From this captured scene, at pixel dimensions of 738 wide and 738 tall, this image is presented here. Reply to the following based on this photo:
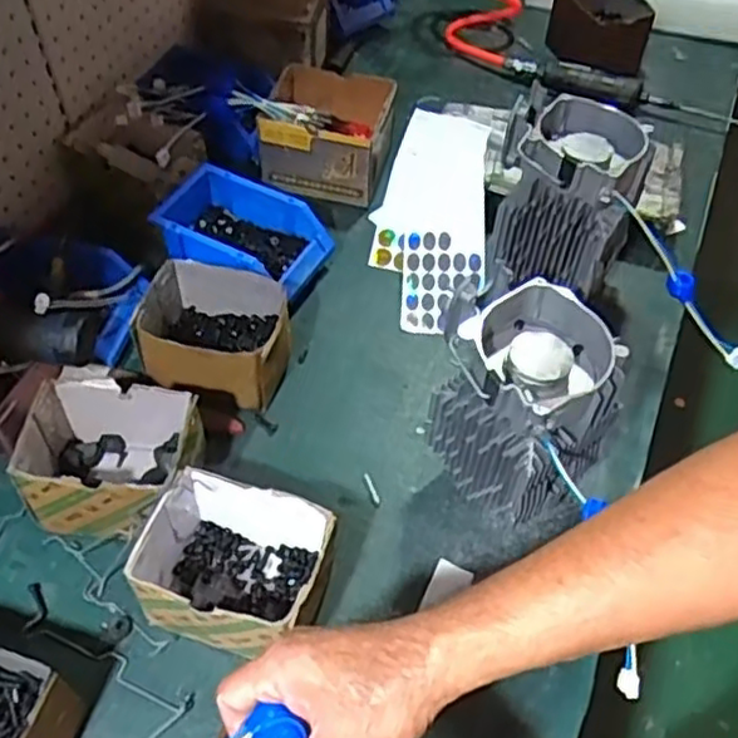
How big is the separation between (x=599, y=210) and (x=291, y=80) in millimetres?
450

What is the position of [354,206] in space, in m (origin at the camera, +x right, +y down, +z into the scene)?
(-0.018, -0.206, 1.001)

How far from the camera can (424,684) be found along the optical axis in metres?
0.403

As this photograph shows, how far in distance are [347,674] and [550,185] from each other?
0.541 m

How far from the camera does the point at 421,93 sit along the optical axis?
1.139 m

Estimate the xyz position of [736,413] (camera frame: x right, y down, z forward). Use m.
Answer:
(0.813, 0.099, 1.753)

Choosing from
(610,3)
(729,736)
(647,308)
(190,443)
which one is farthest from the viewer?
(729,736)

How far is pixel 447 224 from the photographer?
37.21 inches

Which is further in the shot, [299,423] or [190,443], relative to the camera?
[299,423]

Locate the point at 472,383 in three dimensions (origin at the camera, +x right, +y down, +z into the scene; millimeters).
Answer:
(83, 12, 633)

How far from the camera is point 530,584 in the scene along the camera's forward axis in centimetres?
40.0

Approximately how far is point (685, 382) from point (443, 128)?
974mm

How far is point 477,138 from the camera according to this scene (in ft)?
3.284

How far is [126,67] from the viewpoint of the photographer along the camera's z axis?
97.4cm

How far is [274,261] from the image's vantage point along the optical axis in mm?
918

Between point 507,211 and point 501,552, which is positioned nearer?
point 501,552

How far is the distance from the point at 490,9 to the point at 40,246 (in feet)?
2.632

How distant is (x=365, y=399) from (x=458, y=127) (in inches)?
15.52

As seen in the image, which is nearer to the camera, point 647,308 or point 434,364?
point 434,364

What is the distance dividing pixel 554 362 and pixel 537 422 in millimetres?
66

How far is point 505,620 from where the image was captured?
39.4cm

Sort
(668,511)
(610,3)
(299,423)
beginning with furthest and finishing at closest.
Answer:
(610,3) > (299,423) > (668,511)

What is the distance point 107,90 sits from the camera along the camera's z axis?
95.4 cm
